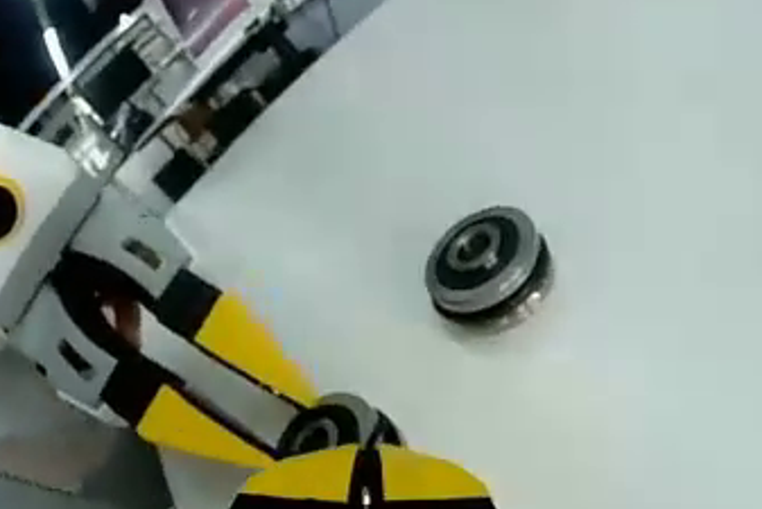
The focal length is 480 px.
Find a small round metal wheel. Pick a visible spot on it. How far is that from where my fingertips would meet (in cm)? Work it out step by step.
Where the fingertips would meet: at (375, 429), depth ≈ 12.5 cm
Small round metal wheel: at (487, 270), depth ≈ 14.4 cm
Ahead = object depth − fingertip depth = 14.4 − 12.5 = 1.9 cm
Right of the fingertips ≈ 3.5 cm
Down from the fingertips ≈ -4.3 cm
Total distance = √(ahead² + right² + down²) = √(1.9² + 3.5² + (-4.3)²) = 5.9 cm
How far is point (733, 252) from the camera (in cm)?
10.6
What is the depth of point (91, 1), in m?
0.876
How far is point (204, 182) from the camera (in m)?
0.608
